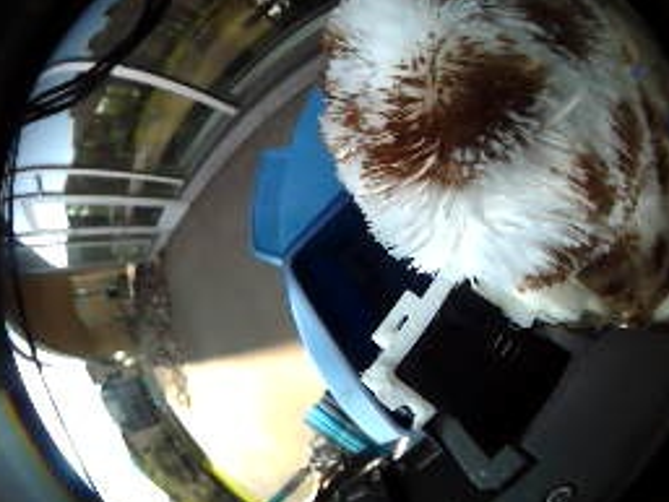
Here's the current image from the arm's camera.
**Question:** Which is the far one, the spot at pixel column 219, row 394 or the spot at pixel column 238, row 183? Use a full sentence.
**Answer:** Of the spot at pixel column 219, row 394 and the spot at pixel column 238, row 183, the more remote from the camera is the spot at pixel column 219, row 394.

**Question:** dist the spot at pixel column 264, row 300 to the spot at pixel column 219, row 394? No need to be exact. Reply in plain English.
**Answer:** Straight-line distance, the spot at pixel column 264, row 300 to the spot at pixel column 219, row 394: 237 centimetres.

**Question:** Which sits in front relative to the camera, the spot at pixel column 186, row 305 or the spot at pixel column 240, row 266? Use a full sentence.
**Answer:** Checking the spot at pixel column 186, row 305 against the spot at pixel column 240, row 266, the one with less depth is the spot at pixel column 240, row 266.

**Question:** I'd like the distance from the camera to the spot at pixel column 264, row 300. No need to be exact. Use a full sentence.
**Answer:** The camera is separated from the spot at pixel column 264, row 300 by 154 centimetres.

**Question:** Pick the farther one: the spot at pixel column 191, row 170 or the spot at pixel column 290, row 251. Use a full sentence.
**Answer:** Comparing how far the spot at pixel column 191, row 170 and the spot at pixel column 290, row 251 are from the camera, the farther is the spot at pixel column 191, row 170.

